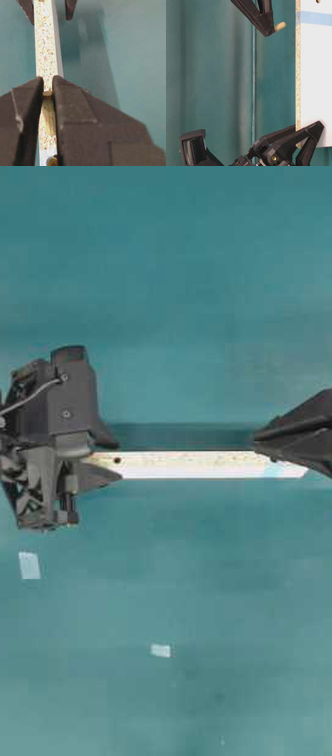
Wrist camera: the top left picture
Input: Give me the depth of the surface at x=87, y=48. Tell me briefly.
Output: About 311mm.
Input: Find the distance between the surface at x=106, y=105 and the camera. Tell me briefly.
Output: 109mm from the camera.
Input: How far does the camera sit from the surface at x=138, y=54? Tell me briefly.
Output: Somewhere near 299mm.
